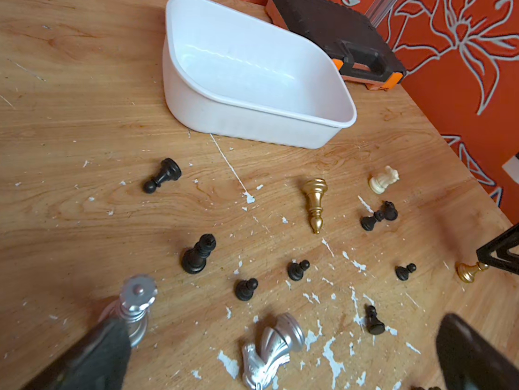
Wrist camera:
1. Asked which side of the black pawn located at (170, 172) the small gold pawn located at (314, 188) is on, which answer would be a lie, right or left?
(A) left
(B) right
A
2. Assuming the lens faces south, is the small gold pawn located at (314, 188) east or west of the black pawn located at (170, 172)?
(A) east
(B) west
B
